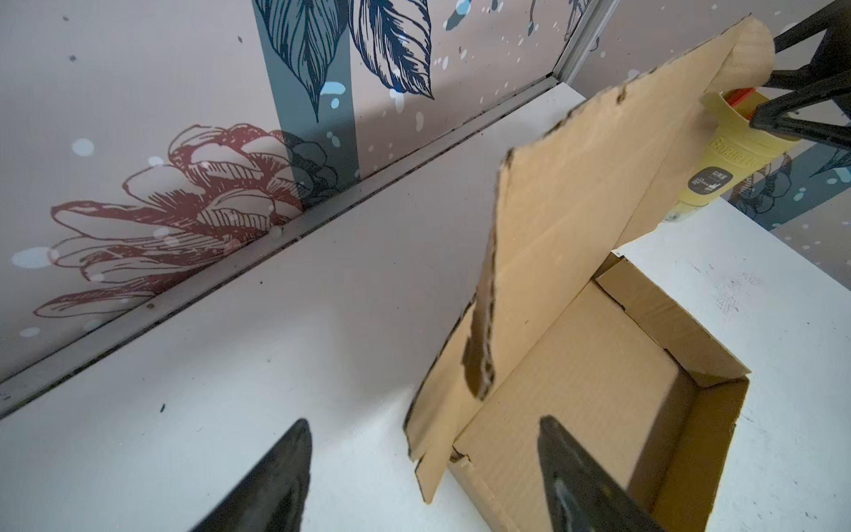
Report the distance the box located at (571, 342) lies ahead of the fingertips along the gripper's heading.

19.7 cm

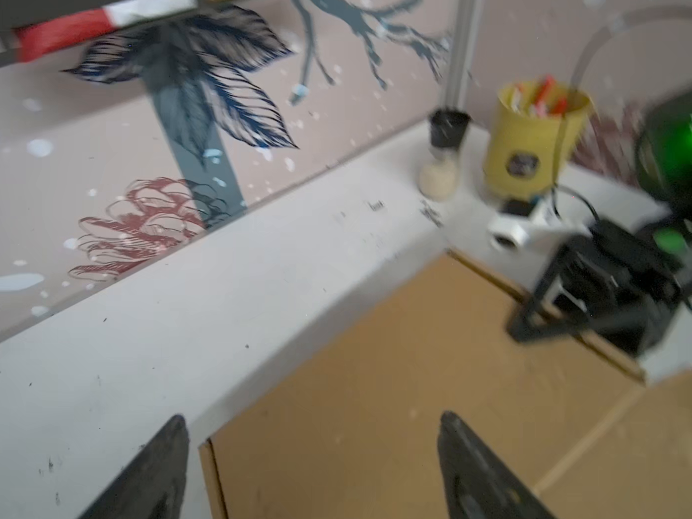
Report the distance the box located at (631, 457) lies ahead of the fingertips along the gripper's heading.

5.0 cm

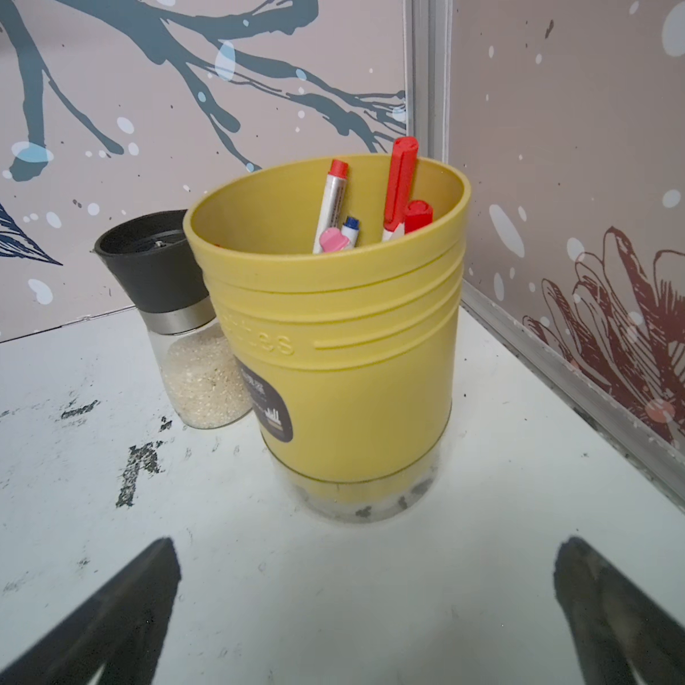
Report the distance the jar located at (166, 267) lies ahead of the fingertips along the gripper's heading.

13.8 cm

